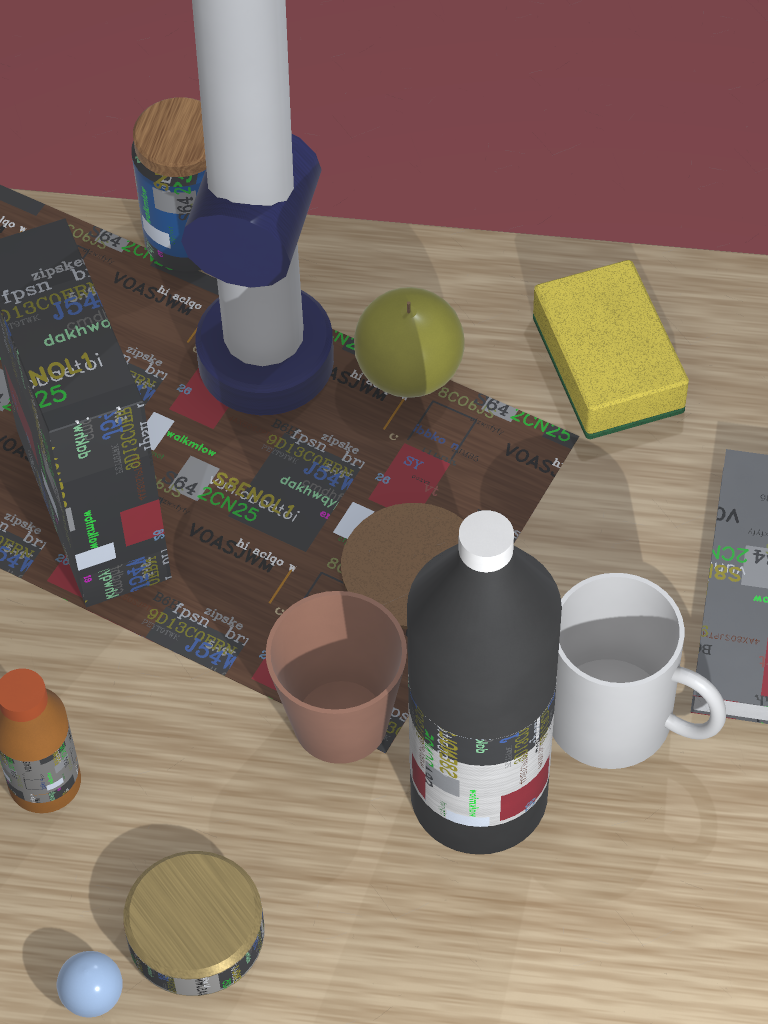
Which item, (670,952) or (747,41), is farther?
(747,41)

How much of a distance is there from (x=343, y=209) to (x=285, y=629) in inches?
45.61

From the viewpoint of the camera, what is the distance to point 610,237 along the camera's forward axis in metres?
2.787

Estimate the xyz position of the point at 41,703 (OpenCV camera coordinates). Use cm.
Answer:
(-20.7, 11.6, 165.5)

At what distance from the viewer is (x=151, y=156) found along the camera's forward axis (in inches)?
73.91

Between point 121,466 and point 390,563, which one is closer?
point 121,466

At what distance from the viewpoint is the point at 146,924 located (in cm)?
166.5

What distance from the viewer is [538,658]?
153.7 centimetres

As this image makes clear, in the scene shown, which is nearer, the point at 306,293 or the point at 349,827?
the point at 349,827

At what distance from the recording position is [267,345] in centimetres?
186.8

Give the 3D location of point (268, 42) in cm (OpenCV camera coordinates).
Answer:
(-6.8, -27.8, 162.0)

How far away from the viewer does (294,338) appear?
187.9 cm

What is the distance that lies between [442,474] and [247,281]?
0.202 m

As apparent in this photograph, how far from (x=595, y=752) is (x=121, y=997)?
0.335 meters

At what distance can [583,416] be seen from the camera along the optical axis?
1881 mm

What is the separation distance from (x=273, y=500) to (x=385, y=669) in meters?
0.179

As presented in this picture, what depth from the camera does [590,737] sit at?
5.661ft
